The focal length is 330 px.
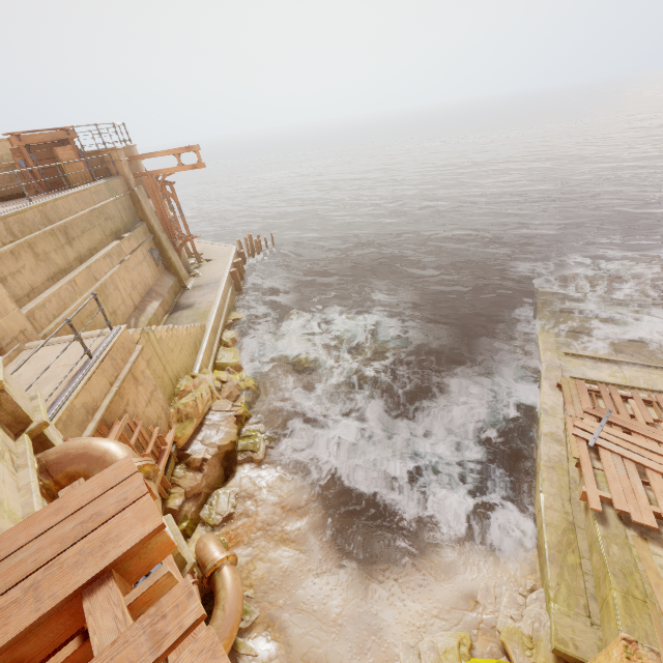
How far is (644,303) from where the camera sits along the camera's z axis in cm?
1464

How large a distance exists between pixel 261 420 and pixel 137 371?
4560 mm

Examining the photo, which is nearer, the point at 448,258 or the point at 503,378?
the point at 503,378

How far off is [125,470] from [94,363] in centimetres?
600

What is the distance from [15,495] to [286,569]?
6169mm

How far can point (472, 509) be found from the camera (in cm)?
866

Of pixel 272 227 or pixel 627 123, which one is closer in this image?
pixel 272 227

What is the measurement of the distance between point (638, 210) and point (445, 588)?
32882 mm

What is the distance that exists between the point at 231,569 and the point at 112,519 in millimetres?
6037

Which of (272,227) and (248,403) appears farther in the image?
(272,227)

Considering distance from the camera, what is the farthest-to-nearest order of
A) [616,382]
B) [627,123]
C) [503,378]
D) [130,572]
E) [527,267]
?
[627,123] → [527,267] → [503,378] → [616,382] → [130,572]

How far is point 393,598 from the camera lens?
696cm

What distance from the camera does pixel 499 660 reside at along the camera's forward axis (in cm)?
572

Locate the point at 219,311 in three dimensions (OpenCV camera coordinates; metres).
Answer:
(-5.49, -0.99, 16.20)

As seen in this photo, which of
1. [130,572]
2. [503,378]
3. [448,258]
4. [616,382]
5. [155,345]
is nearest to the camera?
[130,572]

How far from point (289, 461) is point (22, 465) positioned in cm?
746

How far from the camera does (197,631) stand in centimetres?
185

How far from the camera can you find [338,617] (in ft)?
21.9

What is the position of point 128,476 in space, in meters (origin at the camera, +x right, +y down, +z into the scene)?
(-1.14, 0.82, 1.87)

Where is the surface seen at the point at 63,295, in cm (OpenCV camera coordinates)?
(-804, -107, 995)

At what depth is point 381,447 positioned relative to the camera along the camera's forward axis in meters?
10.7

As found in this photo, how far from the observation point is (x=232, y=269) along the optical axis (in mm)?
20203

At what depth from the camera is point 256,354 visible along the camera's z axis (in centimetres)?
1582
